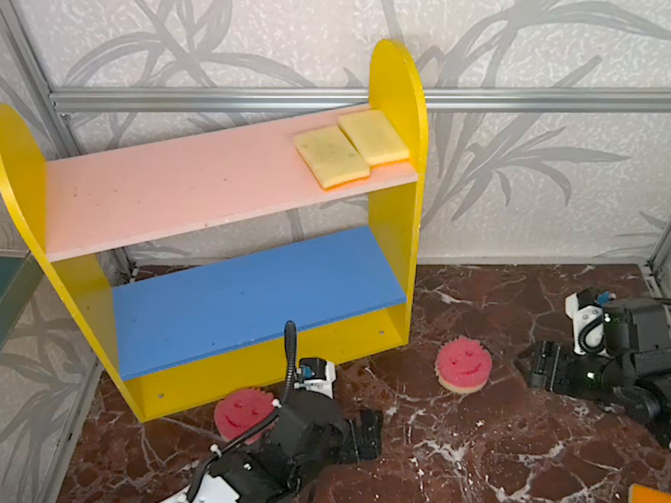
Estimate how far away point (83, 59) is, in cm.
92.4
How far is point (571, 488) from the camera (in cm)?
92.0
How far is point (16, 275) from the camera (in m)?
0.71
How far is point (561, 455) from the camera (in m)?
0.95
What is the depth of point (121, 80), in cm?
95.3
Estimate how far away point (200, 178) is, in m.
0.78
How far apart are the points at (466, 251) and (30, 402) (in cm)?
90.5
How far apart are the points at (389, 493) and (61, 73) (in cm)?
88.6
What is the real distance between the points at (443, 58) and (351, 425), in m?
0.62
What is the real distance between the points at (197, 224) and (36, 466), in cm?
56.4
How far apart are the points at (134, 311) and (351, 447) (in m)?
0.46
